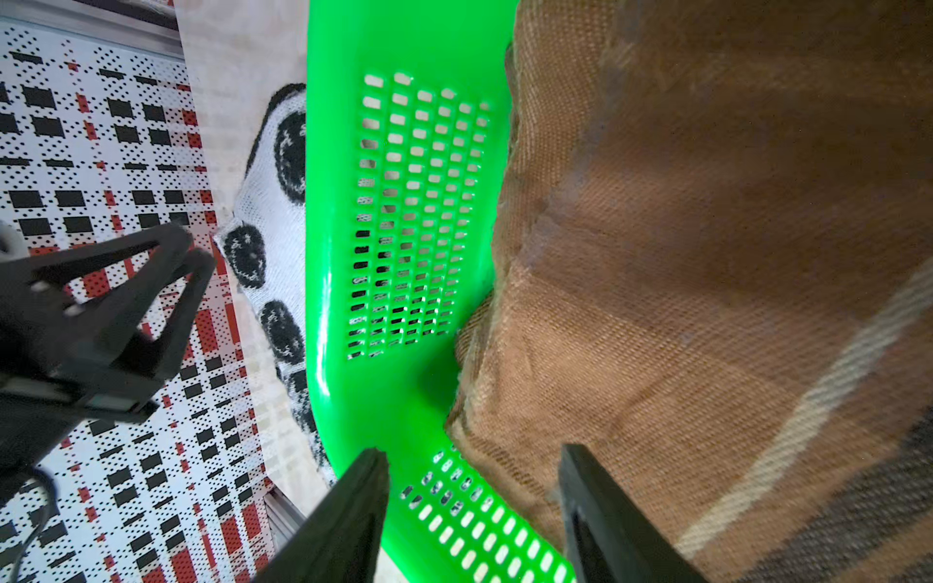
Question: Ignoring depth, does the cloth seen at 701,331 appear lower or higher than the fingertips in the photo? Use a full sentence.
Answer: The cloth seen at 701,331 is higher in the photo.

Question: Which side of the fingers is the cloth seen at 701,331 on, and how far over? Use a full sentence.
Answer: The sideways correction needed to align the end effector with the cloth seen at 701,331 is 8.0 cm right.

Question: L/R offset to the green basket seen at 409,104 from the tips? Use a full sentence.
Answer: The horizontal offset in the image from the tool tip to the green basket is 2.5 cm left.

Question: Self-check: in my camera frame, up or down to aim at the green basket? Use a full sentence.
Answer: To aim directly at the green basket, the end effector must shift, in its own camera frame, up.

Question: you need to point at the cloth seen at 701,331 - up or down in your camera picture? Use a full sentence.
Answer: In the gripper's camera frame, the direction toward the cloth seen at 701,331 is up.

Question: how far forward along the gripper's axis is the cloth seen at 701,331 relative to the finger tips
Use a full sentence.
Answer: In the pointing direction, the distance still to close between the jaws and the cloth seen at 701,331 is 3.1 cm.

